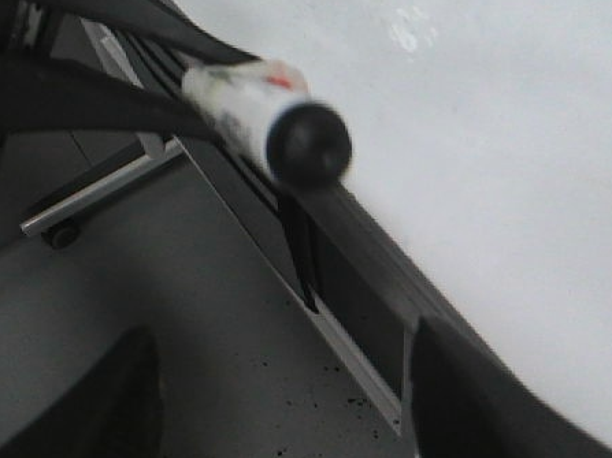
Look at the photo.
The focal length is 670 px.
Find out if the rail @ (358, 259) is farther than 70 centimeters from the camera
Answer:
no
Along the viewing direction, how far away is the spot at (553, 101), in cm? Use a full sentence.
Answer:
Looking through the camera, the spot at (553, 101) is about 22.7 centimeters away.
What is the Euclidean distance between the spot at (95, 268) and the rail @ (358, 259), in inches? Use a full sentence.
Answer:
Taking depth into account, the spot at (95, 268) and the rail @ (358, 259) are 44.2 inches apart.
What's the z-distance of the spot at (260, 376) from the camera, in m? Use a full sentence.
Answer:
The camera sees the spot at (260, 376) at a depth of 1.144 meters.
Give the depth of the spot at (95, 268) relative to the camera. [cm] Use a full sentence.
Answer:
Seen from the camera, the spot at (95, 268) lies at a depth of 130.7 centimeters.
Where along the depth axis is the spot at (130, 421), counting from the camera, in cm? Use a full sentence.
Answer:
The spot at (130, 421) has a depth from the camera of 9.2 centimeters.
